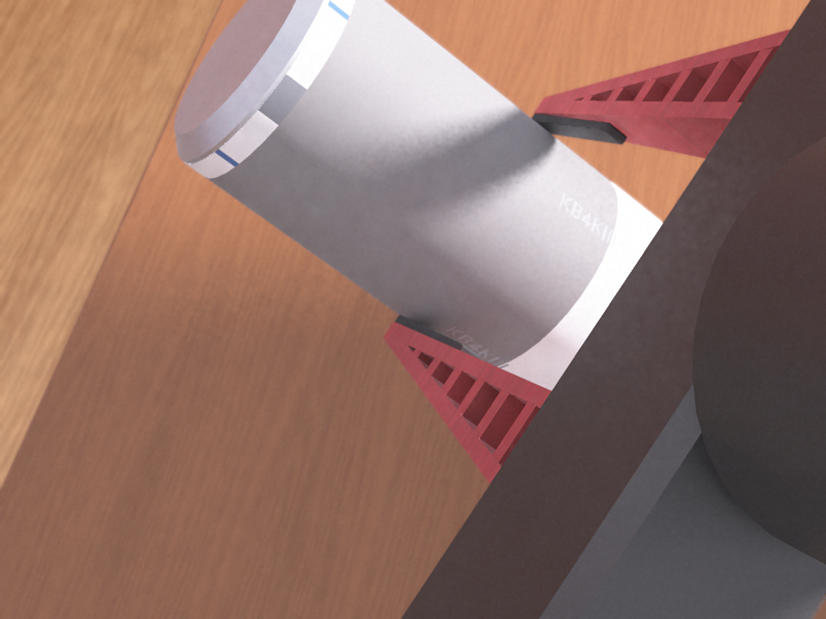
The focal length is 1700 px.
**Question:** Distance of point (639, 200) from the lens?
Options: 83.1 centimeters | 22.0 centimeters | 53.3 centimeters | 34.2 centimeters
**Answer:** 83.1 centimeters

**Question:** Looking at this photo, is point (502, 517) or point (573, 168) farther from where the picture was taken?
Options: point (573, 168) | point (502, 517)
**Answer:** point (573, 168)

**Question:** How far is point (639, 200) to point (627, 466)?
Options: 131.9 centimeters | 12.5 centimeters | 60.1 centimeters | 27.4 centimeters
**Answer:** 60.1 centimeters

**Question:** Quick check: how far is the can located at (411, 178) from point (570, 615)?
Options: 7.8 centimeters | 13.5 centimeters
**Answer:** 13.5 centimeters

